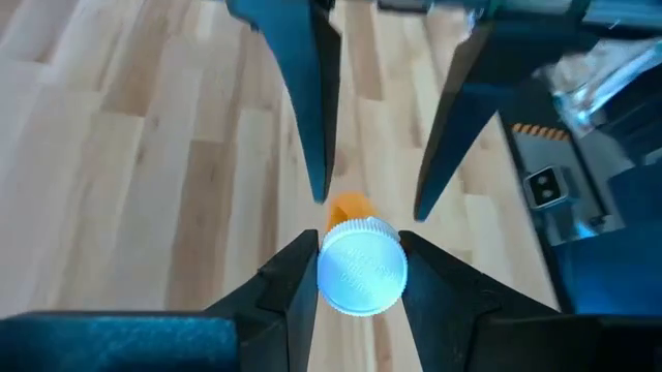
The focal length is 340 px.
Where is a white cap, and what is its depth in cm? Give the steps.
Position in the image: (362, 261)
Edge pixels: (362, 219), (362, 315)
Size in pixels = 315 − 219 = 96 px
True size ≈ 2.7 cm
Depth = focal length × true size ÷ size in pixels = 340 × 2.7 ÷ 96 = 9.6 cm
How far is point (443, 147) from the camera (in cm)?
11.8
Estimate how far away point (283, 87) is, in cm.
39.5
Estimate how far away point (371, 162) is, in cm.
38.8
